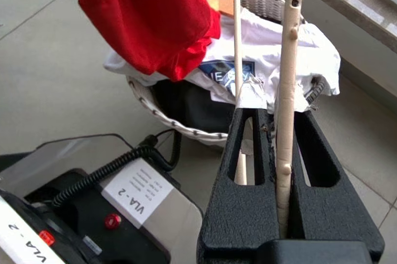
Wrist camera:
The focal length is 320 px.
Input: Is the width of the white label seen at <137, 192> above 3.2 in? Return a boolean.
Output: True
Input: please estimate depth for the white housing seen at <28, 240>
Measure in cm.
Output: 36 cm
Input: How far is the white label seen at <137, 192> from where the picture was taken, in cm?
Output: 60 cm
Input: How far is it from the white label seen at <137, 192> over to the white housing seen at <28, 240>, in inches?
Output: 10 in
